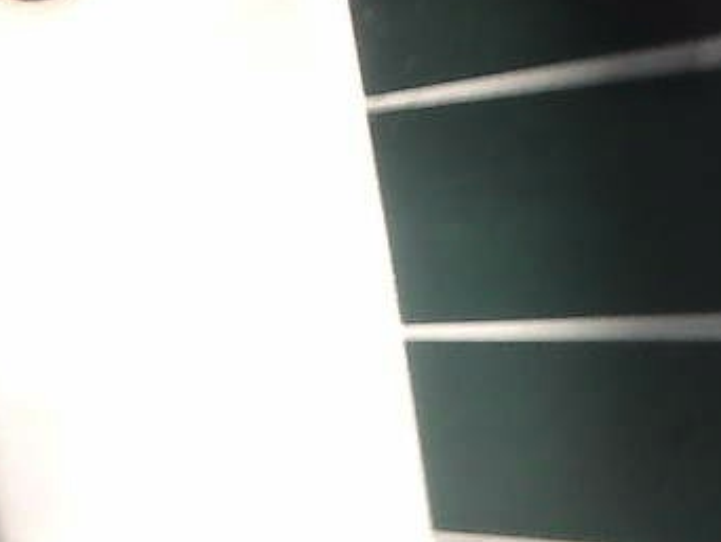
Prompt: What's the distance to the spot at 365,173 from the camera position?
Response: 12.8 in from the camera.

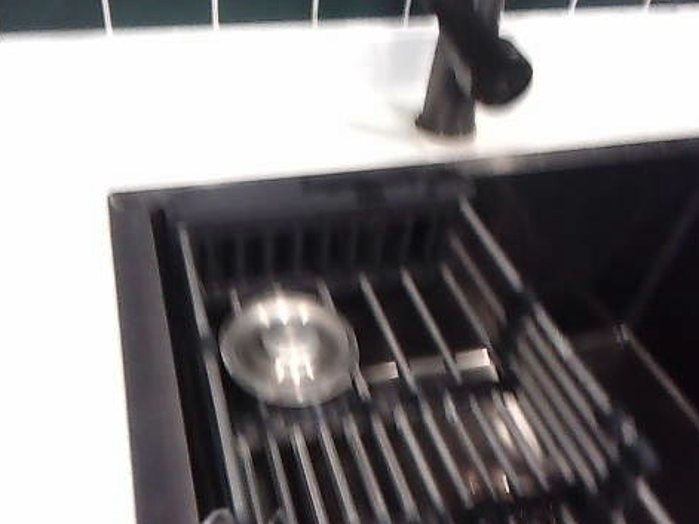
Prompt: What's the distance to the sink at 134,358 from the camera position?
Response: 12.7 in from the camera.

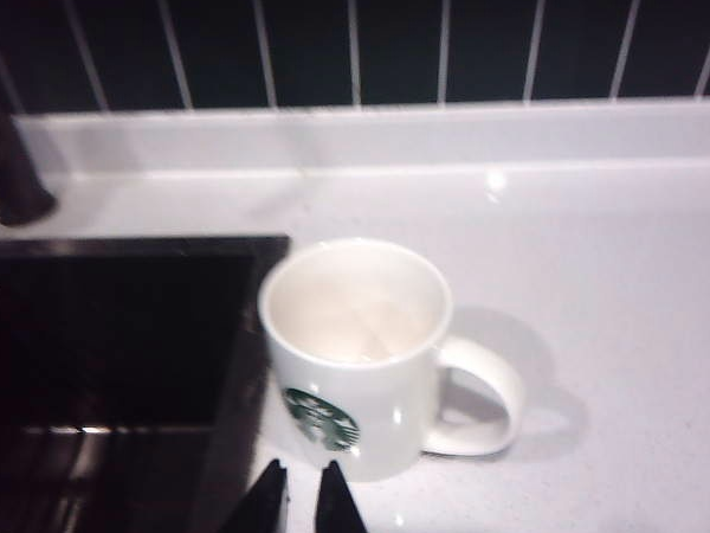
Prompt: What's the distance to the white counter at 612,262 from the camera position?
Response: 15.7 in from the camera.

